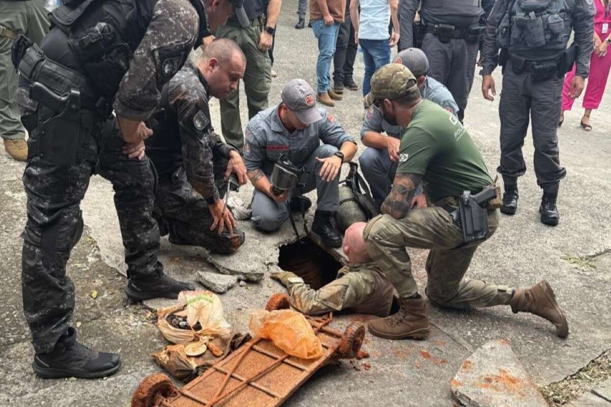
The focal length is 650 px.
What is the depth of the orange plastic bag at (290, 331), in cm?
319.7
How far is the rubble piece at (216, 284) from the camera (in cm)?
387.1
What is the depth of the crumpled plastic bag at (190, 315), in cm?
337.3
